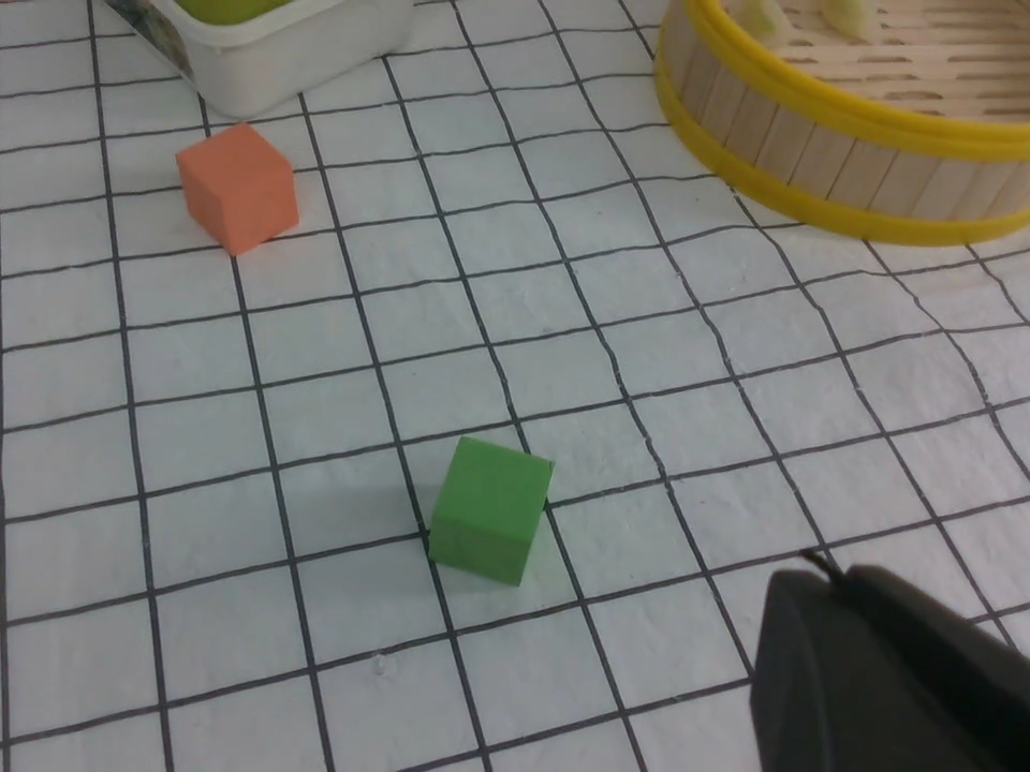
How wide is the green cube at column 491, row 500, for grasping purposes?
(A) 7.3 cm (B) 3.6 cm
B
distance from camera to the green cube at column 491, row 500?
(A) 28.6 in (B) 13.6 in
B
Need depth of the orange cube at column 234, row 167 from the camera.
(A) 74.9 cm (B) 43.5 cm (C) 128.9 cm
B
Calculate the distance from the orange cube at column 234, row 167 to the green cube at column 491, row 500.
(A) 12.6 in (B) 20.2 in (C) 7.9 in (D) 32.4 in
C
